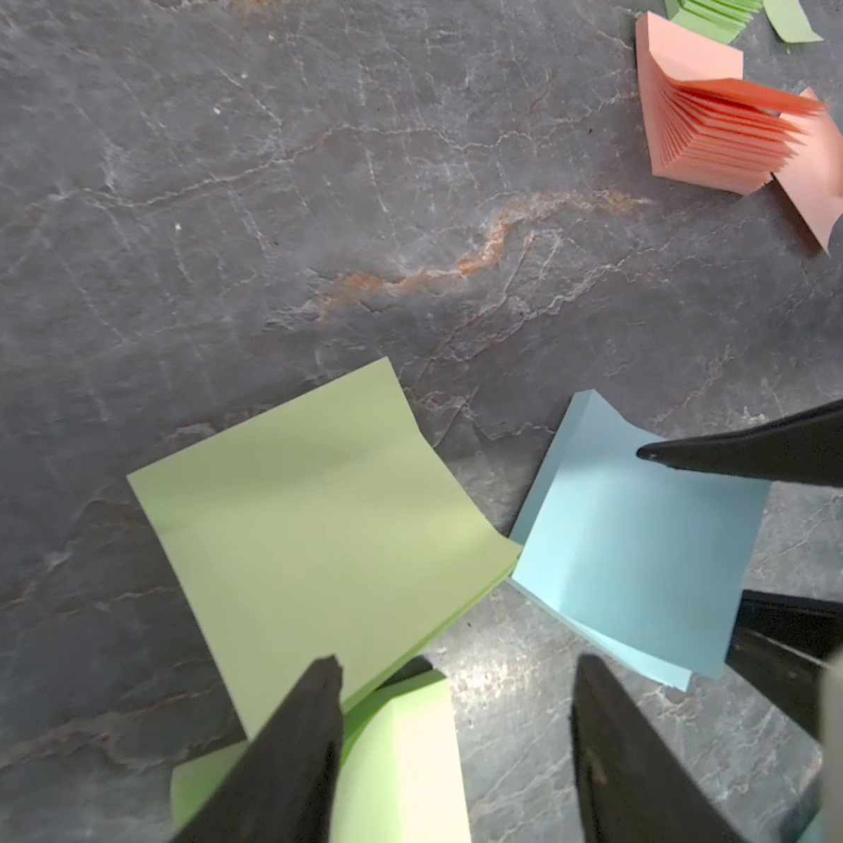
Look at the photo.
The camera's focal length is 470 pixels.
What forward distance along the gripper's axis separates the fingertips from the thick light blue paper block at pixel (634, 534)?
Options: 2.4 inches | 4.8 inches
2.4 inches

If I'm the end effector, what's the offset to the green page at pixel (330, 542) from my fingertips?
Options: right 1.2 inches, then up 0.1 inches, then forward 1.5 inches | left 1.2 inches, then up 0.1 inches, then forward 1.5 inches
left 1.2 inches, then up 0.1 inches, then forward 1.5 inches

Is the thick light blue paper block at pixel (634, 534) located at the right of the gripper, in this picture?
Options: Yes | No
Yes

